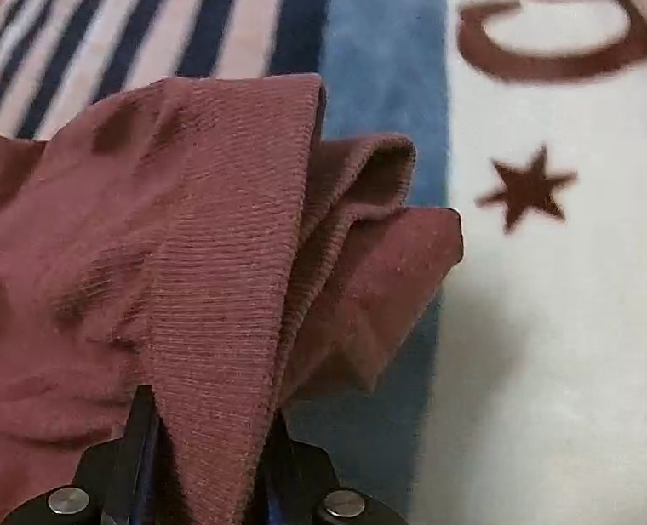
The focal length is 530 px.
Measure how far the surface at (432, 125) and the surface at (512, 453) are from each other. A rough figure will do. ~0.14 m
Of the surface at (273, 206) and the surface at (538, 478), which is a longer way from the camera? The surface at (538, 478)
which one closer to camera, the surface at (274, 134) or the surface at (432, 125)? The surface at (274, 134)
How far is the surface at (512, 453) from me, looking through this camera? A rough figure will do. ~0.16 m
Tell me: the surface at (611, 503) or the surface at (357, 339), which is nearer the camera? The surface at (357, 339)
